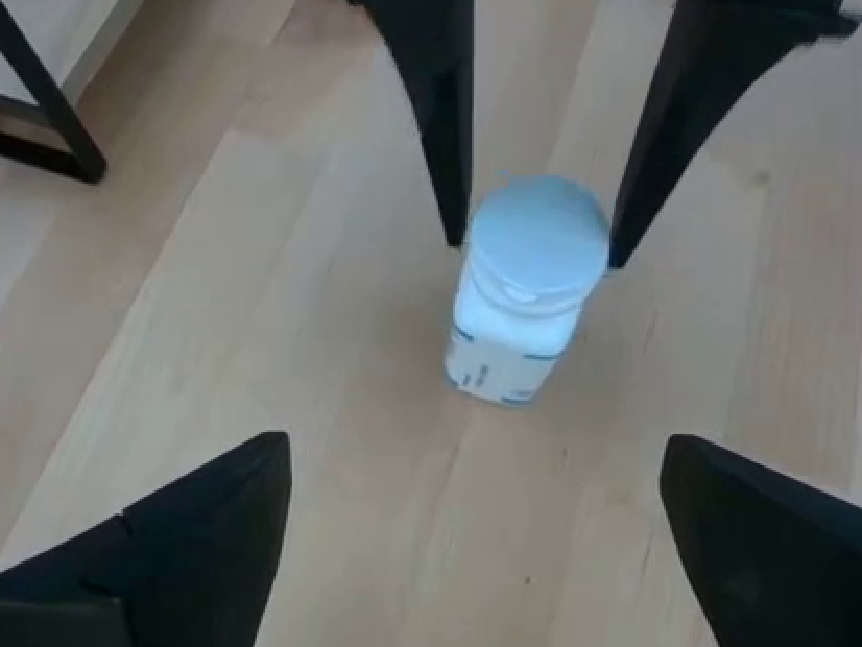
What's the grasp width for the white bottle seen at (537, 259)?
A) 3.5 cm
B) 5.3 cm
A
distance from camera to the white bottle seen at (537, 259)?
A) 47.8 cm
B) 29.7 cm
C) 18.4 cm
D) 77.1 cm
C
